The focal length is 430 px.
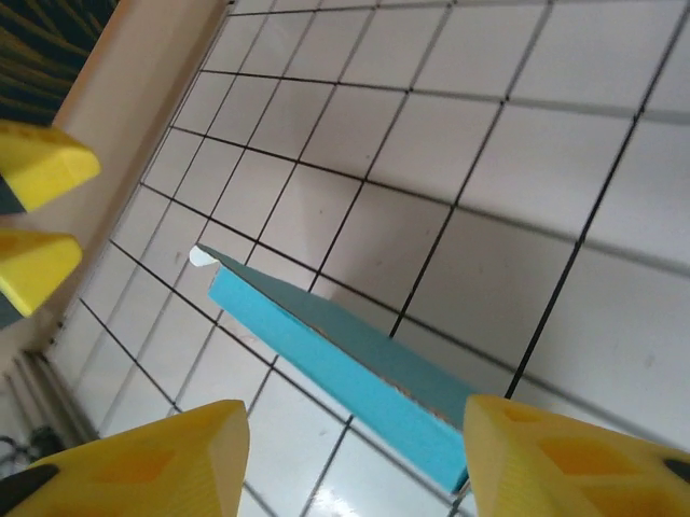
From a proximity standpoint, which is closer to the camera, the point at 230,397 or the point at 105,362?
the point at 230,397

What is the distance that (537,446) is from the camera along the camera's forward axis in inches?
2.63

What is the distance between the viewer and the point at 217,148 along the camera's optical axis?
57.0 centimetres

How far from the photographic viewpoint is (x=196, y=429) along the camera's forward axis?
7.5 centimetres

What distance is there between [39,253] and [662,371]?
338mm

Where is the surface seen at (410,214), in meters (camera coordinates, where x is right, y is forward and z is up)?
(0.058, 0.374, 0.042)

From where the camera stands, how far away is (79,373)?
0.589 meters

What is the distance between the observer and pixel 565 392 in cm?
27.0

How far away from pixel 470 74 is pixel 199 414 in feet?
1.281

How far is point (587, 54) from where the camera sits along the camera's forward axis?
1.085 feet

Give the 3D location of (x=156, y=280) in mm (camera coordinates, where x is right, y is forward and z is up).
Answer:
(-245, 553, -23)

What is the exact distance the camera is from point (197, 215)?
547mm

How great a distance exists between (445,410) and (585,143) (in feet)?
0.769

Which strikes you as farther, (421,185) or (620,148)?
(421,185)

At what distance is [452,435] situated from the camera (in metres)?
0.176

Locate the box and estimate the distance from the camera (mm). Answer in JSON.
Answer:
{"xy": [322, 350], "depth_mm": 223}

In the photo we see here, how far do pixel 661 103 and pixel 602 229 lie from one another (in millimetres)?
98

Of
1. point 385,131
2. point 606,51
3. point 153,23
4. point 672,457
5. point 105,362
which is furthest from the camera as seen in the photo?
point 153,23
